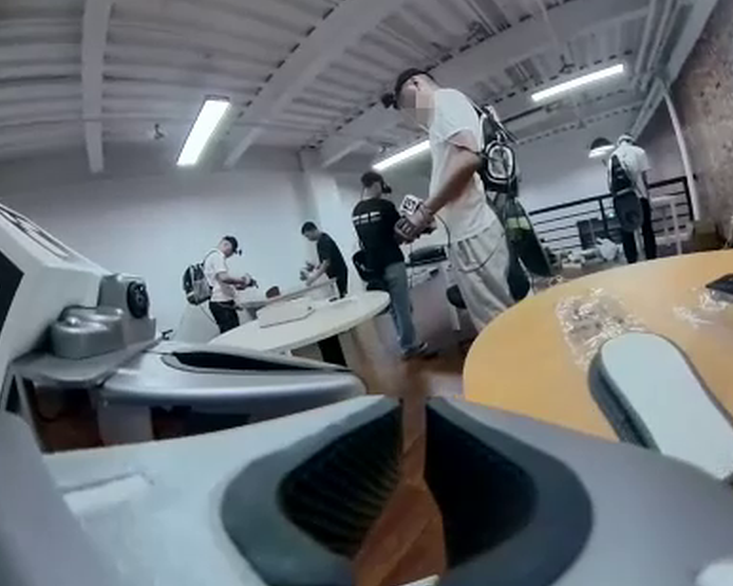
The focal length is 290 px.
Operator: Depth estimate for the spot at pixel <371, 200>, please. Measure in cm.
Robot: Roughly 238.0 centimeters.
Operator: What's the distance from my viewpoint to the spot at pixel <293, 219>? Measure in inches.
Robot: Roughly 176.6 inches.
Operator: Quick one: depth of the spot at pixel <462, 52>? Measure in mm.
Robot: Roughly 2435 millimeters.
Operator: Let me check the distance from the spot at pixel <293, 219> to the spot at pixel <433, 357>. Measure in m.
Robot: Roughly 3.212 meters.
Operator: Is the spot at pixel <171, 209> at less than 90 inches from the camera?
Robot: No.
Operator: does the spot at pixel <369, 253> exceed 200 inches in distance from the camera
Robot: No.
